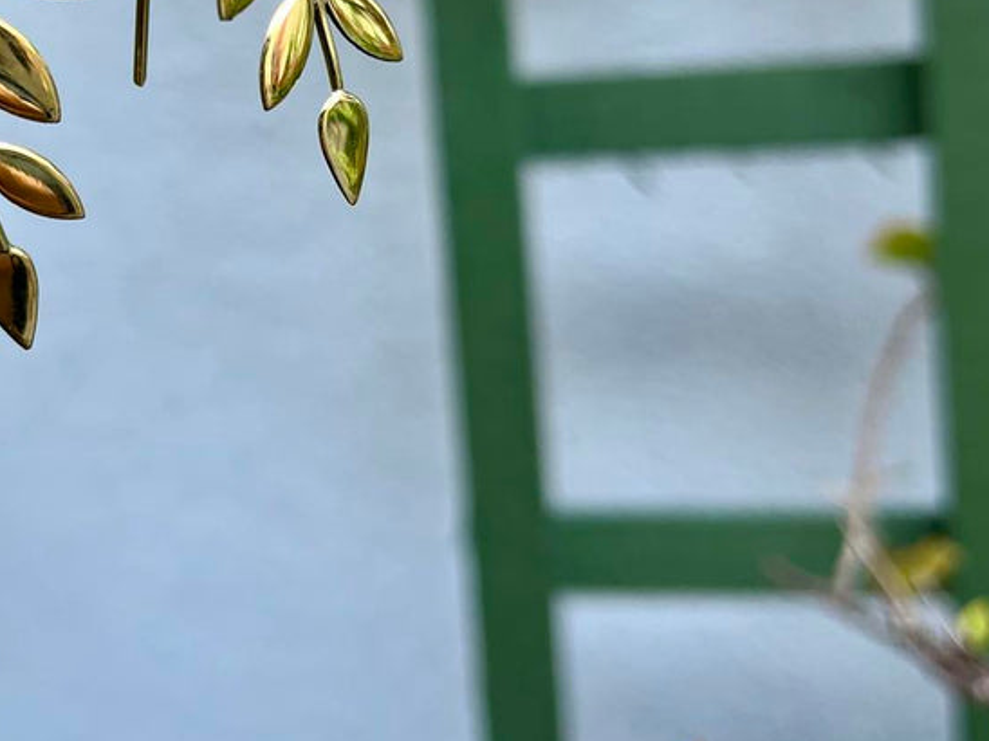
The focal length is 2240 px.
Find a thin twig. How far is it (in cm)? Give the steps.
Position in the image: (874, 444)
Edges: (841, 592), (923, 289)
Span in the image = sqrt((923 - 841)^2 + (592 - 289)^2) = 314 px
Physical span ≈ 4.7 cm
Depth = focal length * physical span / span in the image = 2240 * 4.7 / 314 = 33.5 cm
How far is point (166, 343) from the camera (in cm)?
37.9
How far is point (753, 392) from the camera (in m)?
0.36
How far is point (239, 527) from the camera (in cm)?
38.7
